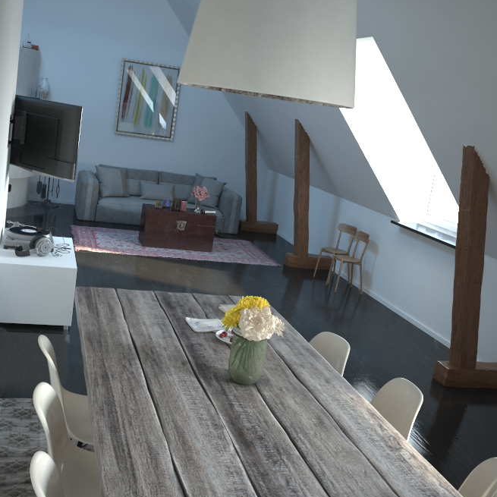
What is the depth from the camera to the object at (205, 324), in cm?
342.8
